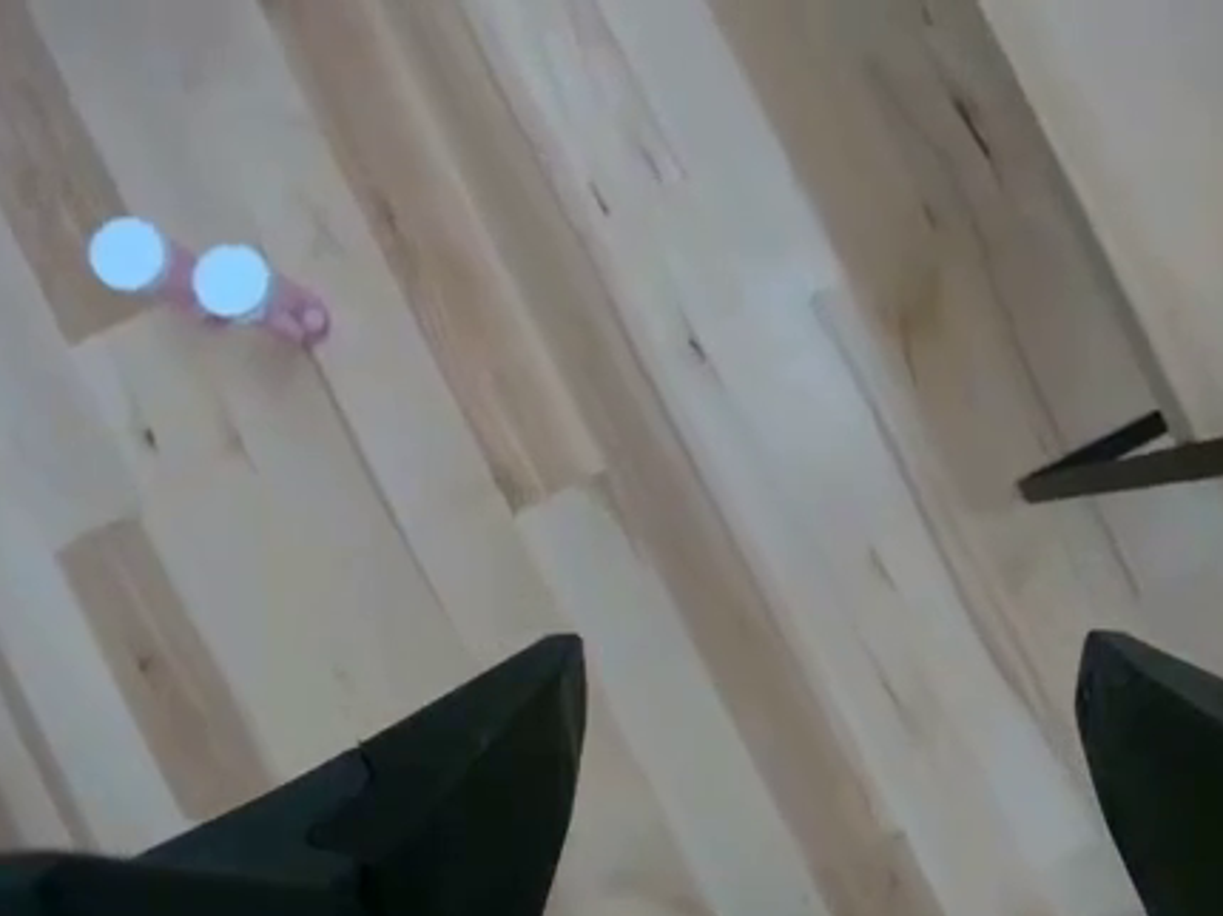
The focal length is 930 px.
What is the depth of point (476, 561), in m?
0.39
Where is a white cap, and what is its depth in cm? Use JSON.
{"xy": [231, 280], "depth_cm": 32.8}
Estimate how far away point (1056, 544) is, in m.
0.40
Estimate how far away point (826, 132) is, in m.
0.40
